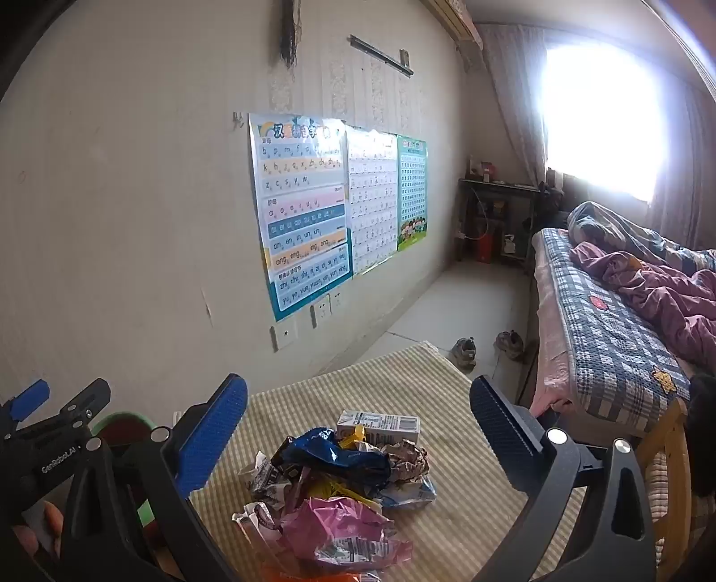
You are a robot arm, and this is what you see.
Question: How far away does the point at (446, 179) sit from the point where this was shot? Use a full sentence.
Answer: The point at (446, 179) sits 68.7 inches from the camera.

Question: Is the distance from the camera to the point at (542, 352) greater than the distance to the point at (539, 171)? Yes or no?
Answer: No.

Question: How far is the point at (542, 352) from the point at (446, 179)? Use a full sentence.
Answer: The point at (446, 179) lies at a distance from the point at (542, 352) of about 60.1 inches.

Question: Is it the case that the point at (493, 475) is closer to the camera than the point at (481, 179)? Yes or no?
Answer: Yes.

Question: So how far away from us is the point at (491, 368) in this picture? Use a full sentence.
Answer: From the viewpoint of this photo, the point at (491, 368) is 43.8 inches away.

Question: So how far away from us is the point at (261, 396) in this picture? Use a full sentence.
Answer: Along the camera's viewing axis, the point at (261, 396) is 17.8 inches out.

